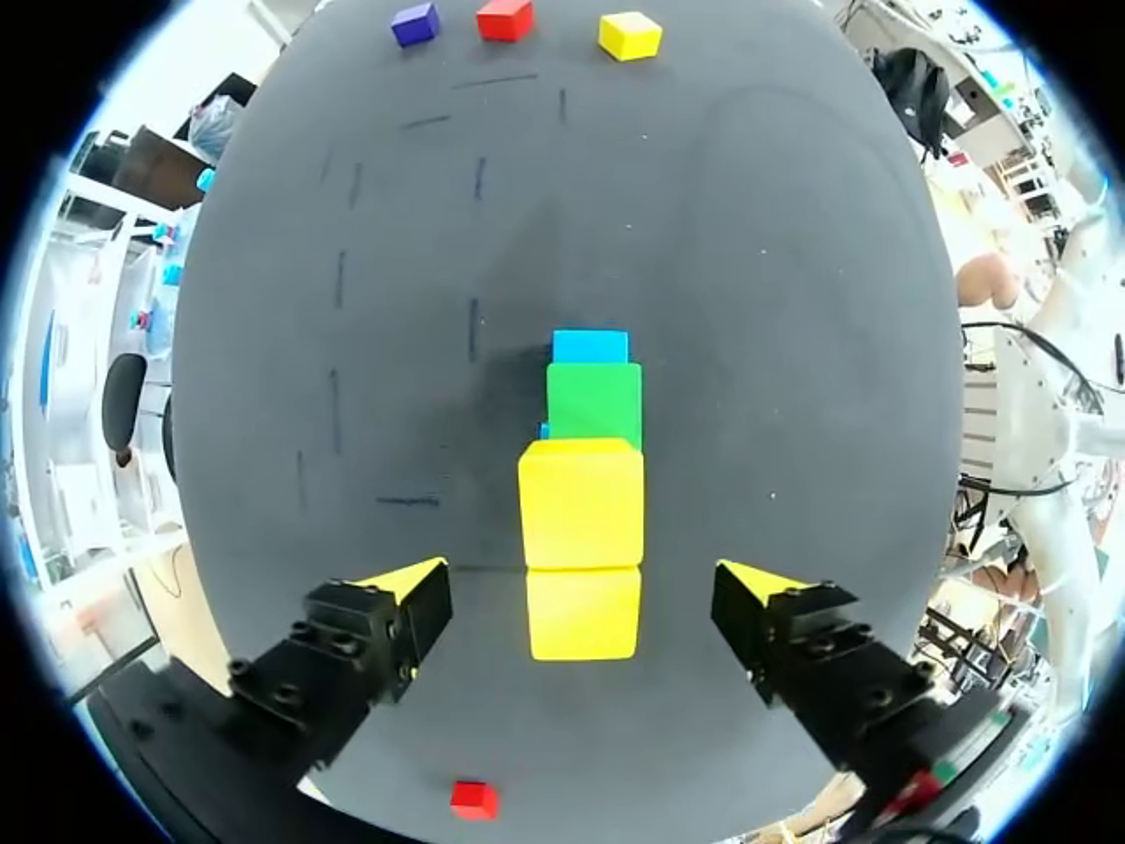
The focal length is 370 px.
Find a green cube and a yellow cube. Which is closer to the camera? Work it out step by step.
Green cube: pixel (591, 396), depth ≈ 11.7 cm
Yellow cube: pixel (580, 484), depth ≈ 9.0 cm
Depths: 9.0 < 11.7
Answer: yellow cube
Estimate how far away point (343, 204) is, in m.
0.16
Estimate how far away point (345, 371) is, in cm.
17.2
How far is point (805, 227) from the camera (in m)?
0.17
